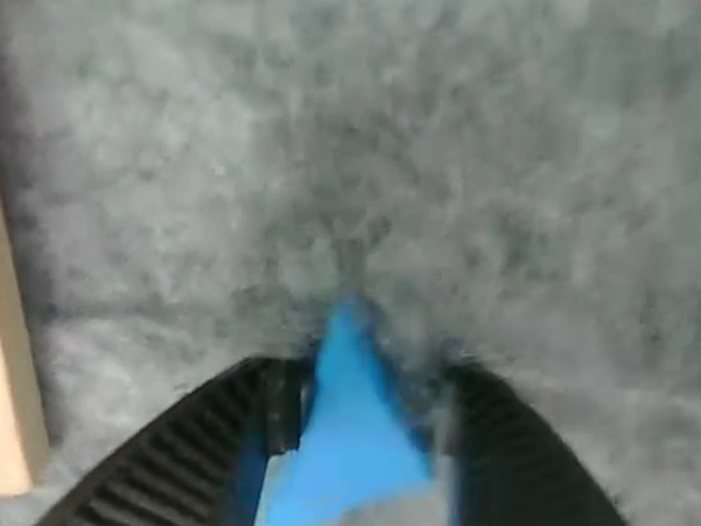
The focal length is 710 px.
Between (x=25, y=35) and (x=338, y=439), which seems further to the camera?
(x=338, y=439)

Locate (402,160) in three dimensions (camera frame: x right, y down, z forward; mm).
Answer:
(8, -15, 106)

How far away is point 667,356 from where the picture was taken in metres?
0.121

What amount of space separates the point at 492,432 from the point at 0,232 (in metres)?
0.081

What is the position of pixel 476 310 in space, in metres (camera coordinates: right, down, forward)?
(0.021, 0.008, 0.118)

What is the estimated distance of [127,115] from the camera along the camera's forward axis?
0.104 metres

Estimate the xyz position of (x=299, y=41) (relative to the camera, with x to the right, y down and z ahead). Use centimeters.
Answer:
(-0.7, -3.1, 9.9)

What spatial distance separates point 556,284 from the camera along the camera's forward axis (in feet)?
0.378

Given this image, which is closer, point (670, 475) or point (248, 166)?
point (248, 166)

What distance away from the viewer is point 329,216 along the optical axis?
111 mm

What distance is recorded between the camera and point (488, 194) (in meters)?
0.109

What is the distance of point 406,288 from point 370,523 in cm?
5.4

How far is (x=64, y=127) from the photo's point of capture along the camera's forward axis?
0.105 meters

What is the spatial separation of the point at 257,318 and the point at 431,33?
5.4 cm

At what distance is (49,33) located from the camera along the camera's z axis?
9.9 cm

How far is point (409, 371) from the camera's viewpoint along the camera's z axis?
0.124 m

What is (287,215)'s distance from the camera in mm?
111

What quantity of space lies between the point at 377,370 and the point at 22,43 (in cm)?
7.5

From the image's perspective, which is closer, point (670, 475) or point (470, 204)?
point (470, 204)

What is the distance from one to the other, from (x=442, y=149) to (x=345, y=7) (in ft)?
0.081

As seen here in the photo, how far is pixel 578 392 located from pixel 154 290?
7.5 centimetres
